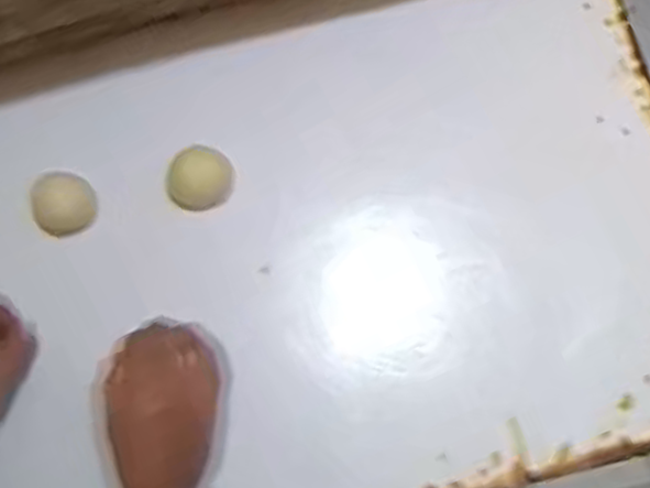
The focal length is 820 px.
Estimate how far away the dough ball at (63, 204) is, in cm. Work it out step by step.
Edges: (30, 204), (97, 204)
True span ≈ 5.3 cm
Span in the image = 97 - 30 = 67 px
Depth = focal length · true span / span in the image = 820 · 5.3 / 67 = 64.9 cm
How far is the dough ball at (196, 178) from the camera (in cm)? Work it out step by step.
Edges: (165, 178), (234, 178)
True span ≈ 5.4 cm
Span in the image = 234 - 165 = 69 px
Depth = focal length · true span / span in the image = 820 · 5.4 / 69 = 64.2 cm
